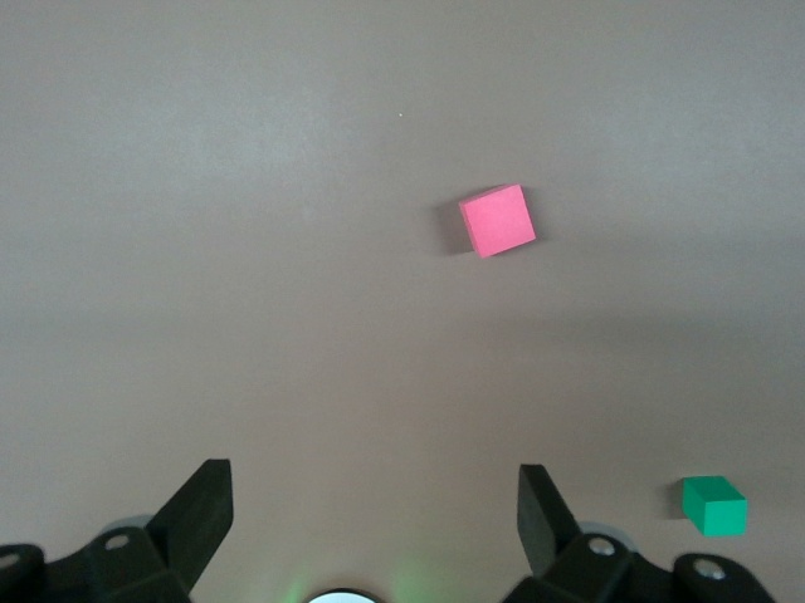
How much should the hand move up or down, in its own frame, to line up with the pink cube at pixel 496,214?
Up by 127 mm

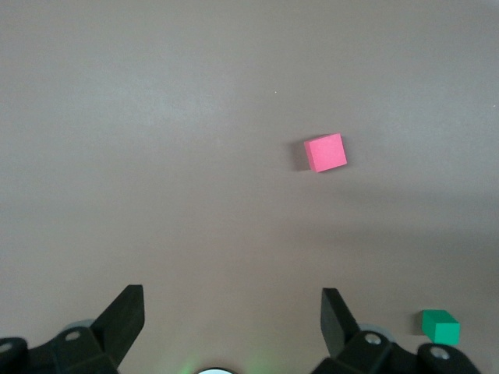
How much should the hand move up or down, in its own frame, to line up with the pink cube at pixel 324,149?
Up by 102 mm

